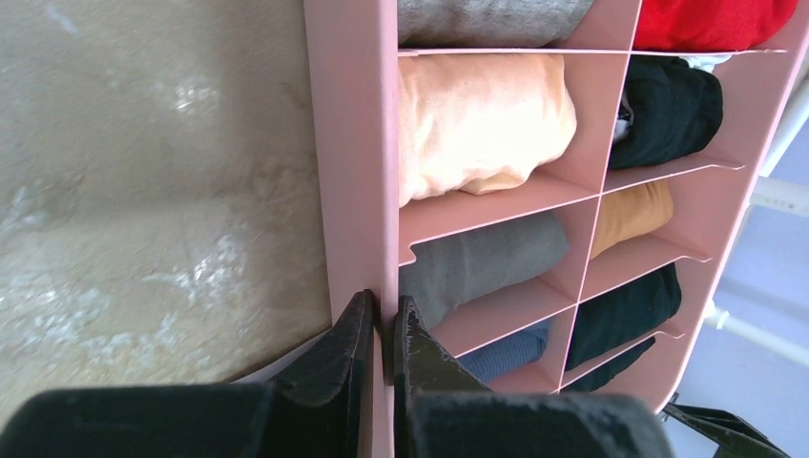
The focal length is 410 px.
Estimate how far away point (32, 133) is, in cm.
12.4
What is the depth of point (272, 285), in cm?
19.4
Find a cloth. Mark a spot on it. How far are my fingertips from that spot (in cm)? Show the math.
Where the fingertips would meet: at (389, 299), depth ~ 14.8 cm
Cloth: at (487, 114), depth ~ 16.3 cm
Ahead = object depth - fingertip depth = 16.3 - 14.8 = 1.5 cm
Right of the fingertips ~ 3.8 cm
Down from the fingertips ~ -7.1 cm
Total distance = sqrt(ahead**2 + right**2 + down**2) = sqrt(1.5**2 + 3.8**2 + (-7.1)**2) = 8.2 cm
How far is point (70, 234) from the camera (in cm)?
13.9
